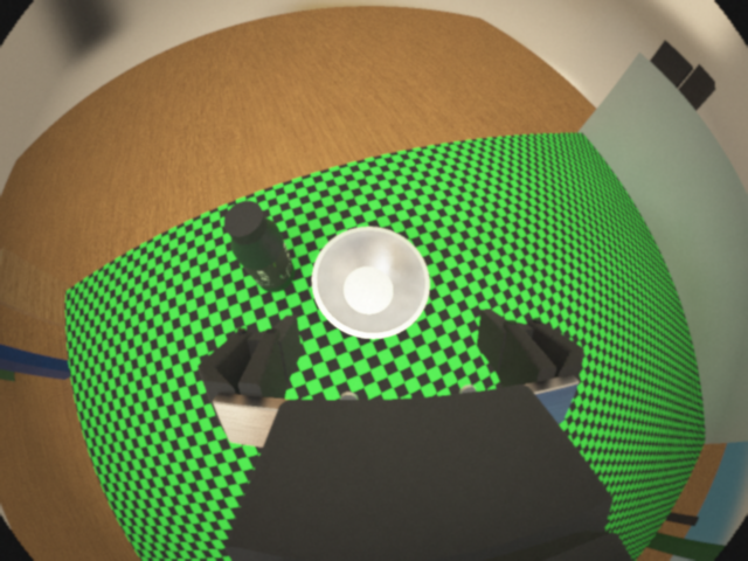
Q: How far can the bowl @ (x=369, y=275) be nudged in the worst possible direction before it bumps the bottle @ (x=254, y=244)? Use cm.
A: 2.5
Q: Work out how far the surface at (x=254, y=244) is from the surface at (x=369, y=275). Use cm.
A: 12.7
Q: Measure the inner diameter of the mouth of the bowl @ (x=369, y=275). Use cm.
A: 9.8
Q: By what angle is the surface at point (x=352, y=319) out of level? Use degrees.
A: 50
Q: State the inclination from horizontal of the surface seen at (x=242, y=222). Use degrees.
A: 0
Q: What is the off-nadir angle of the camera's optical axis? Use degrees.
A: 21
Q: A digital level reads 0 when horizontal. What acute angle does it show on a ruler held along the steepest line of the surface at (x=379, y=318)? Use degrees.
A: 45
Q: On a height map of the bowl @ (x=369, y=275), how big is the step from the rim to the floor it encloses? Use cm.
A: 3.2
